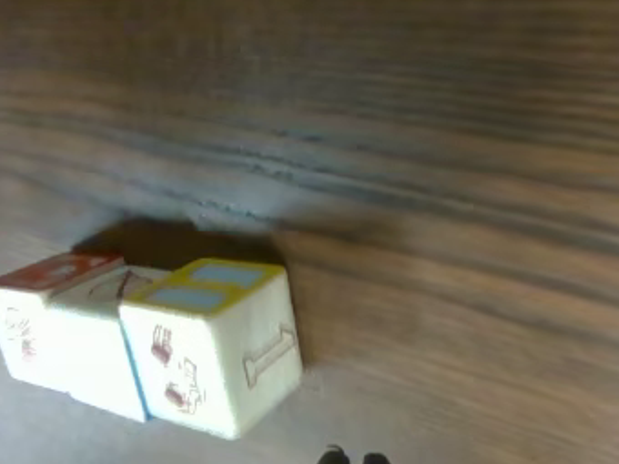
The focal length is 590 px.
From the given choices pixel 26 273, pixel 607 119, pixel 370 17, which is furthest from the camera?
pixel 26 273

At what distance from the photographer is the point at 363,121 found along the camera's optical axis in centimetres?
13.0

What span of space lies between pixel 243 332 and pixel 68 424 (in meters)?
0.145

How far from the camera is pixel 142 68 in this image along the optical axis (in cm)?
16.3

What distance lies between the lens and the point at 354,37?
0.412 feet

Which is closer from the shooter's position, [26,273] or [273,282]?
[273,282]

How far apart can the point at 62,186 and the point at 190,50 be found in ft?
0.245

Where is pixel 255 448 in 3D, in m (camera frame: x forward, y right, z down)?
(0.183, -0.017, 0.068)

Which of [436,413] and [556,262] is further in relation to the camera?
[436,413]

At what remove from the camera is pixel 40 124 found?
194mm

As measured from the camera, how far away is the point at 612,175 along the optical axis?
0.105 m

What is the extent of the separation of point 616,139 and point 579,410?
0.057 meters

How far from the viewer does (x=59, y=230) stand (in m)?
0.206

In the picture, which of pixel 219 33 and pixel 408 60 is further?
pixel 219 33

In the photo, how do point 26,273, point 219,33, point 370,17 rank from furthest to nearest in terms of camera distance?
point 26,273
point 219,33
point 370,17

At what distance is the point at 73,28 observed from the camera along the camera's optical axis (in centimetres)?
17.3

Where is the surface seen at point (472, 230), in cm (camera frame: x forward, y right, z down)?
(12.2, 3.4, 0.0)

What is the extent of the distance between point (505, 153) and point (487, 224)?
0.59 inches

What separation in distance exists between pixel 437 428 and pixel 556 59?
89 millimetres

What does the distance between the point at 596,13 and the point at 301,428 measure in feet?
0.419

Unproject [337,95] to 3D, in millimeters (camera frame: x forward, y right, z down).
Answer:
(132, 6, -30)

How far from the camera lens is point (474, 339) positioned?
129 millimetres

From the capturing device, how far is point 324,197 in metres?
0.141
